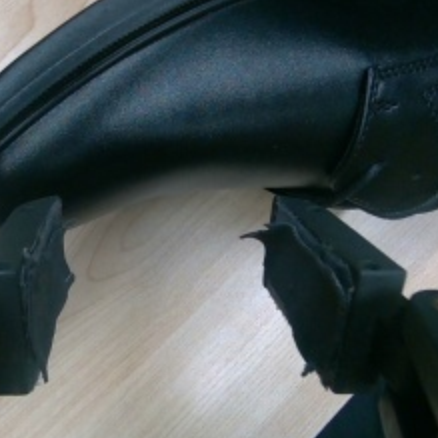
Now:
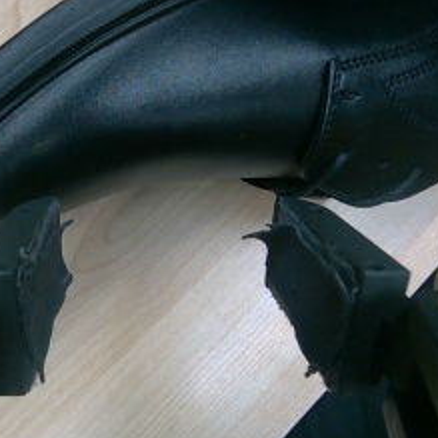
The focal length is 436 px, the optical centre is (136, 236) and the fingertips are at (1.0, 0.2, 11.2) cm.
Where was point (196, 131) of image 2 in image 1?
[229, 140]
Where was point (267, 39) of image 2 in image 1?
[304, 45]
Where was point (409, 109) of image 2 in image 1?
out of view
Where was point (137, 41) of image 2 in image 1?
[170, 45]
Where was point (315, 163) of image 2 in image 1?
[346, 173]
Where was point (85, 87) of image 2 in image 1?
[116, 92]
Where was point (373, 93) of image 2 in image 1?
[410, 102]
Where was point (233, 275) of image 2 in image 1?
[250, 284]
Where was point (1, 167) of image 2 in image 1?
[24, 174]
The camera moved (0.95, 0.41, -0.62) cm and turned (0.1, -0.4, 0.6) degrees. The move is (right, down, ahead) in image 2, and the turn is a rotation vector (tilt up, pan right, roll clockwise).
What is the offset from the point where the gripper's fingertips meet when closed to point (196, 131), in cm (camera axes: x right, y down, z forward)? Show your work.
Same point in image 1: (229, 140)
Lens distortion: small
With the camera's turn undone = (229, 140) rotated by (-0.1, 0.4, -0.6) degrees = (231, 140)
Disparity in x = 231 - 196 = 35 px
Pixels from centre = 231 - 136 = 95 px
Depth = (focal length · move right - pixels from centre · move ahead) / disparity = (436 · 0.95 - 95 · (-0.62)) / 35 = (414.2 - (-58.9)) / 35 = 473.1 / 35 = 13.5 cm
Right of the camera = (x - centre x) · depth / focal length = (196 - 136) · 13.5 / 436 = 1.9 cm
Down from the camera = (y - centre y) · depth / focal length = (131 - 236) · 13.5 / 436 = -3.3 cm
From the fingertips = (right, down, depth) - fingertips = (1.9, -3.3, 13.5) - (1.0, 0.2, 11.2) = (0.9, -3.5, 2.3) cm
Is that point where the fingertips would close? no
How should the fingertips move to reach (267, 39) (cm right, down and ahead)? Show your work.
Same point in image 1: (304, 45)
Lens distortion: small
With the camera's turn undone = (304, 45) rotated by (-0.1, 0.4, -0.6) degrees = (305, 44)
Disparity in x = 305 - 267 = 38 px
Pixels from centre = 305 - 136 = 169 px
Depth = (focal length · move right - pixels from centre · move ahead) / disparity = (436 · 0.95 - 169 · (-0.62)) / 38 = (414.2 - (-104.78)) / 38 = 518.98 / 38 = 13.7 cm
Right of the camera = (x - centre x) · depth / focal length = (267 - 136) · 13.7 / 436 = 4.1 cm
Down from the camera = (y - centre y) · depth / focal length = (39 - 236) · 13.7 / 436 = -6.2 cm
From the fingertips = (right, down, depth) - fingertips = (4.1, -6.2, 13.7) - (1.0, 0.2, 11.2) = (3.1, -6.4, 2.5) cm
Is that point where the fingertips would close? no
